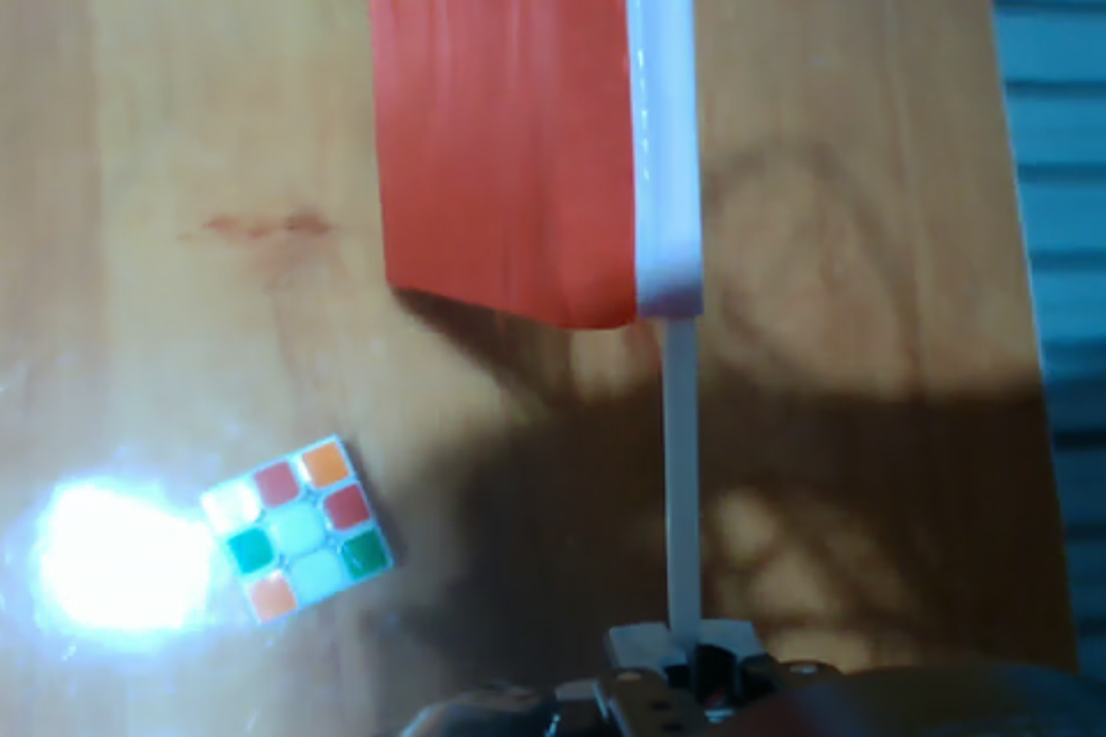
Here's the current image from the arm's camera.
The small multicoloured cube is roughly 5 centimetres across.
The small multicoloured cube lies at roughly 38 centimetres from the camera.
